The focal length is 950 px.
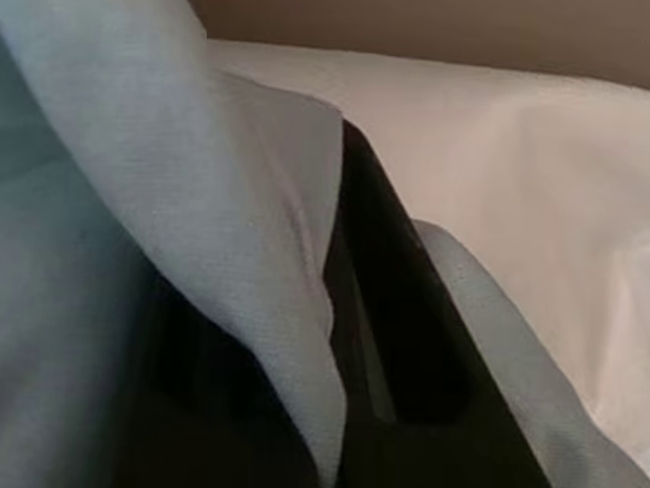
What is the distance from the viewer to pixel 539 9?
14.85 inches

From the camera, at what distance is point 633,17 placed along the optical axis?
0.37 metres

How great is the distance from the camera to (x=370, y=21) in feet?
1.33

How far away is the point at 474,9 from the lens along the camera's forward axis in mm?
386

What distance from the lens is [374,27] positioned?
0.41m

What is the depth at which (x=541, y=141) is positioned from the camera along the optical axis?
0.36 m

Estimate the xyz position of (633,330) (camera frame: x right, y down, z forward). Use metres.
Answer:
(0.110, 0.031, 0.362)

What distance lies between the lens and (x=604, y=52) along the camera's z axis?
0.39 m

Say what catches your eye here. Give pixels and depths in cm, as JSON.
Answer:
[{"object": "white pillow", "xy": [591, 184], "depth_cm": 35.9}]

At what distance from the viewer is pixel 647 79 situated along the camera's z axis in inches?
15.48
